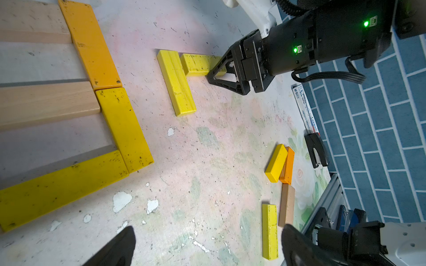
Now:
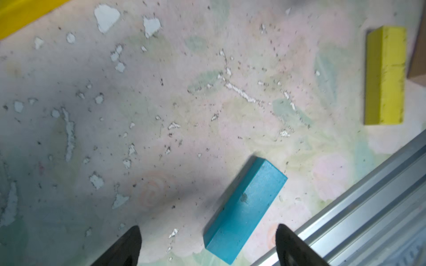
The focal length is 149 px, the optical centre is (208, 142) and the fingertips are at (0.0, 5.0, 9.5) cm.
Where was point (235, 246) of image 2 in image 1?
out of view
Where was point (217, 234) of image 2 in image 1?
out of view
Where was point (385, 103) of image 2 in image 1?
[270, 247]
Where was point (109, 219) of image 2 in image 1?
out of view
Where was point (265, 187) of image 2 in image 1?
out of view
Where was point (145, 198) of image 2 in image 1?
out of view
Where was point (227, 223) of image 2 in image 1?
out of view
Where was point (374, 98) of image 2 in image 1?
[266, 243]
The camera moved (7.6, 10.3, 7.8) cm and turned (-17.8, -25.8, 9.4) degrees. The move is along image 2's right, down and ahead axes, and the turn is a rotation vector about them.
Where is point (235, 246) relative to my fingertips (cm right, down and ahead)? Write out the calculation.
Match in image 1: out of view, so can't triangulate
Depth ≈ 13.3 cm
Right of the camera ≈ 2.5 cm
Down from the camera ≈ 8.7 cm
Offset = (right, down, depth) - fingertips = (2.5, 8.7, 13.3) - (0.0, 5.0, 9.5) = (2.5, 3.7, 3.8) cm
Between the fingers? no
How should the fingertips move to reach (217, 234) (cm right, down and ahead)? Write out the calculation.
Match in image 1: out of view, so can't triangulate
Depth ≈ 12.9 cm
Right of the camera ≈ 0.9 cm
Down from the camera ≈ 7.5 cm
Offset = (right, down, depth) - fingertips = (0.9, 7.5, 12.9) - (0.0, 5.0, 9.5) = (0.9, 2.5, 3.4) cm
Between the fingers? no
